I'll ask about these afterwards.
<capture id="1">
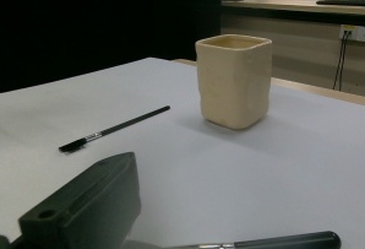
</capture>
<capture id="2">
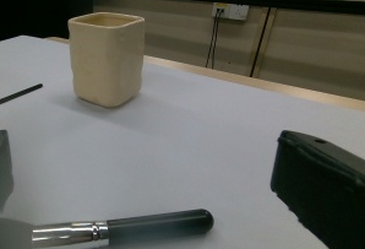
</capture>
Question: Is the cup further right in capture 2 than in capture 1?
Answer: No

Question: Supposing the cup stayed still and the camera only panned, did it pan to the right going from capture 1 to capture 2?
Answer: Yes

